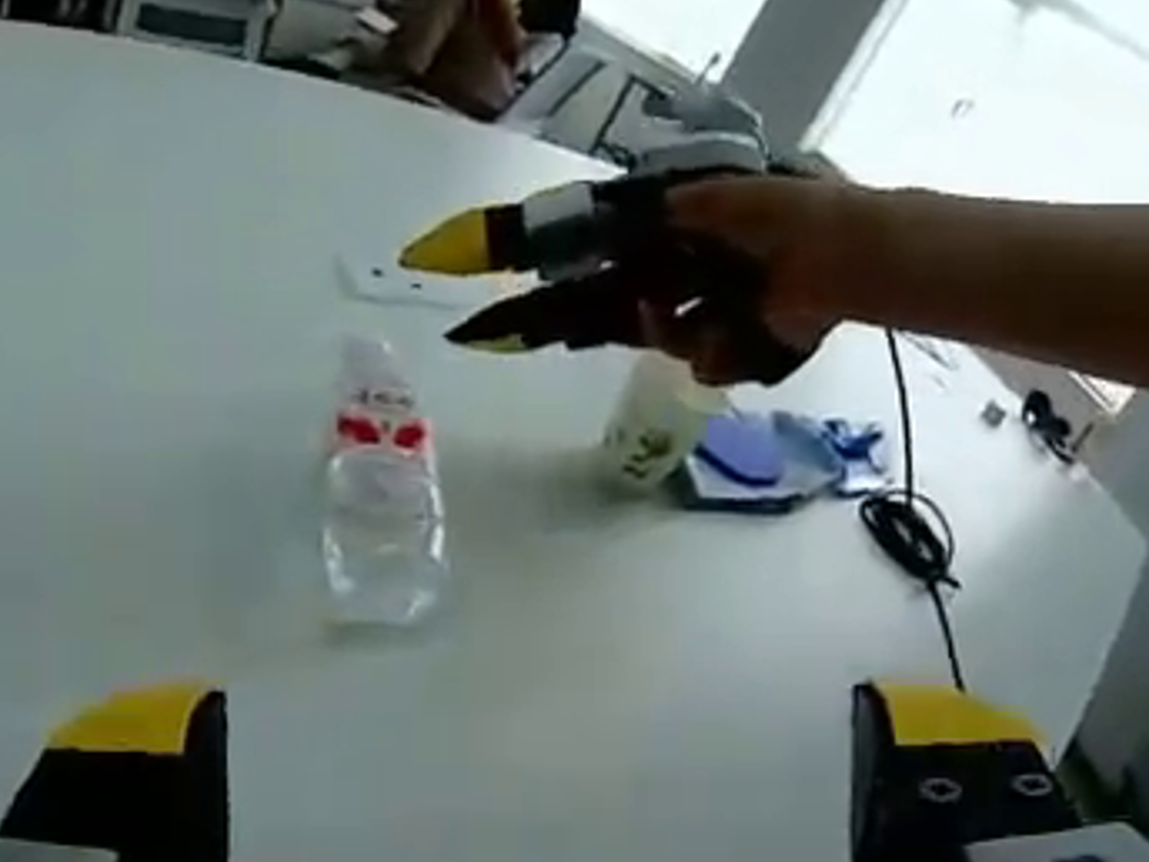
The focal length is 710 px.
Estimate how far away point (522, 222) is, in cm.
32.9
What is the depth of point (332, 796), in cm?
22.8
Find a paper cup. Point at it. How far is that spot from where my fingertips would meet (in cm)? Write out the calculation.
Where the fingertips would meet: at (526, 658), depth ≈ 12.4 cm
Paper cup: at (659, 422), depth ≈ 46.0 cm
Forward = object depth - fingertip depth = 46.0 - 12.4 = 33.6 cm
Right of the fingertips ≈ 8.1 cm
Down from the fingertips ≈ -2.7 cm
Total distance = √(forward² + right² + down²) = √(33.6² + 8.1² + (-2.7)²) = 34.7 cm
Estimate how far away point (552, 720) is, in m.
0.305
